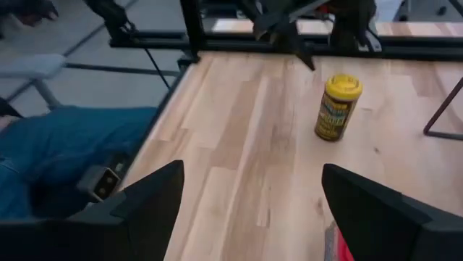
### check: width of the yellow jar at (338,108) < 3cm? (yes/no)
no

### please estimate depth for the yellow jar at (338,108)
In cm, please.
34cm

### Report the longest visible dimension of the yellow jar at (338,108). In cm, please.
11cm

